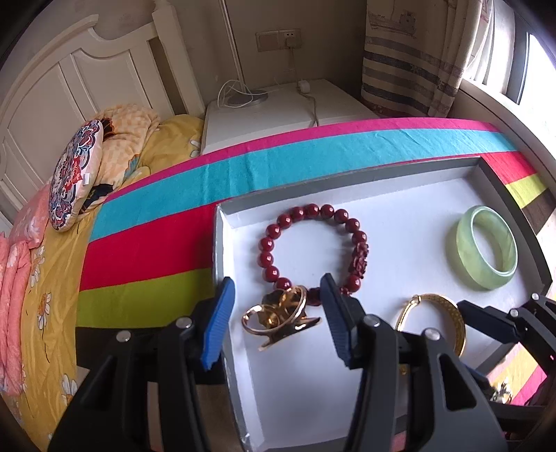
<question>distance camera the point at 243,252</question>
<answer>6.3 inches.</answer>
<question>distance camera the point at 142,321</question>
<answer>5.5 inches.</answer>
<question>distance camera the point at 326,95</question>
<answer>24.8 inches.</answer>
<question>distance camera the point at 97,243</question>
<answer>7.7 inches.</answer>
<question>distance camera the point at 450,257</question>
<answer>5.2 inches.</answer>
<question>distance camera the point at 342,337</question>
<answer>3.0 inches.</answer>
